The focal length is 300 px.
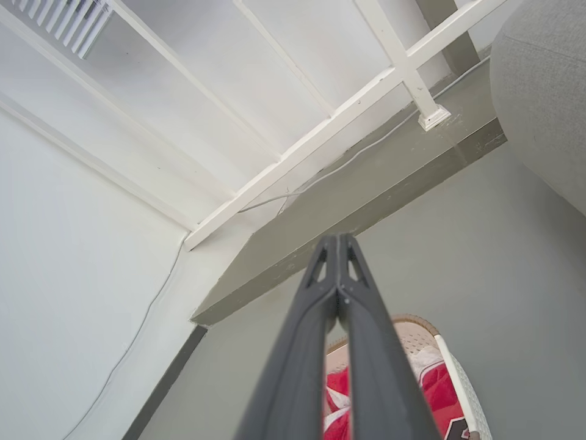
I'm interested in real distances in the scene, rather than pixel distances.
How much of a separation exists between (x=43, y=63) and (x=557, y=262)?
1248 millimetres

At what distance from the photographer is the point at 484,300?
0.482m

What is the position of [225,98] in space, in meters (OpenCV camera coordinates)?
(-0.212, -0.389, 0.980)

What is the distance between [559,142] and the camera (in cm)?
30.3

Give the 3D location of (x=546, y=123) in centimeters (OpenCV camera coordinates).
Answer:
(29.2, -11.1, 31.1)

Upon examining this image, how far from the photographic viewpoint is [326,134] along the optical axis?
793 millimetres

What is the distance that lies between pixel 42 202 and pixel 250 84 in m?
0.668

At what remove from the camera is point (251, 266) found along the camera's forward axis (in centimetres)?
102.5

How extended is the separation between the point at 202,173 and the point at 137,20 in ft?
1.296

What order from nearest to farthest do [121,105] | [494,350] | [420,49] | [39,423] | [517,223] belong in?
[494,350] < [517,223] < [420,49] < [121,105] < [39,423]

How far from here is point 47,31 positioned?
2.421 ft

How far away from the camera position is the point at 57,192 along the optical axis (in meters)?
0.880

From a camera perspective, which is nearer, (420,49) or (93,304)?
(420,49)

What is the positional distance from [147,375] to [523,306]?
1124 millimetres

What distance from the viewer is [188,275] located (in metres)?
1.084

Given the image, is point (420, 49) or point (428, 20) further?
point (428, 20)

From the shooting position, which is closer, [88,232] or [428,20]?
[428,20]

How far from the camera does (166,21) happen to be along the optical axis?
2.806 ft

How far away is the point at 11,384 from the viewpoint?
872 mm

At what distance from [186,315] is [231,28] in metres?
0.932

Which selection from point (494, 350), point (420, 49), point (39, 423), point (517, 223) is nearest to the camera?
point (494, 350)

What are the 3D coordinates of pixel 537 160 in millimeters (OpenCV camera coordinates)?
(348, -85, 387)

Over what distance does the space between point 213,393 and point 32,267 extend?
23.85 inches
